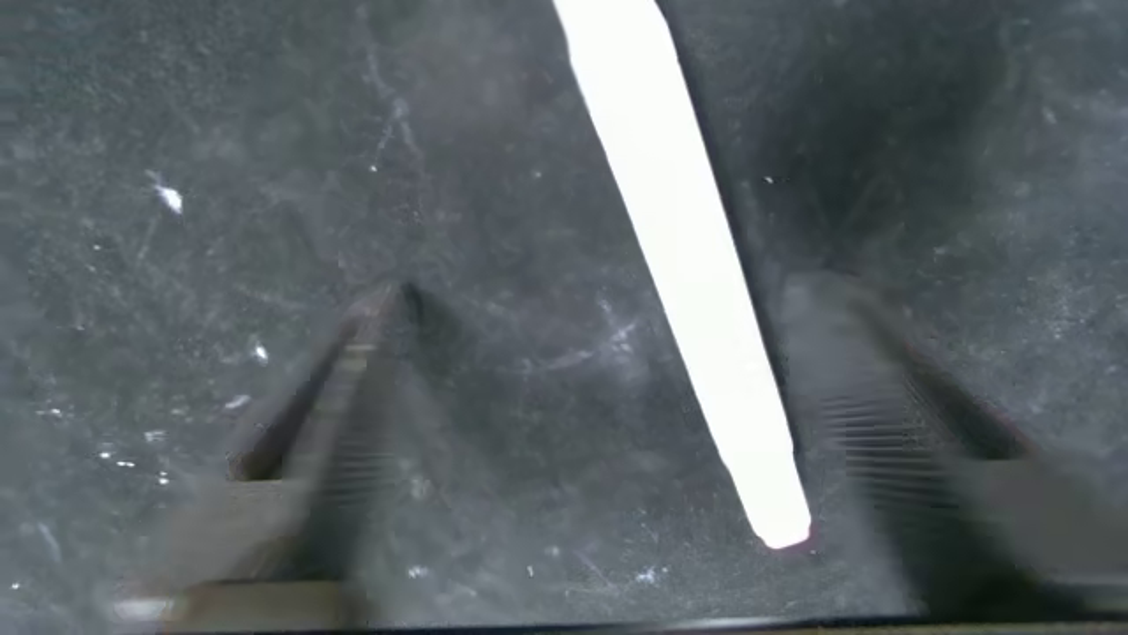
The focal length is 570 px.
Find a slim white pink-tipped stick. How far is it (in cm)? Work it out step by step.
Position in the image: (688, 263)
Opposite edges: (652, 280), (740, 252)
Span in the image = √((740 - 652)² + (280 - 252)²) = 92 px
Real span ≈ 1.8 cm
Depth = focal length · real span / span in the image = 570 · 1.8 / 92 = 11.2 cm
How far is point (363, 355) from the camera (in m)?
0.099
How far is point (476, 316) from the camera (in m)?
0.121
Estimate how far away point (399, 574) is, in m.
0.154
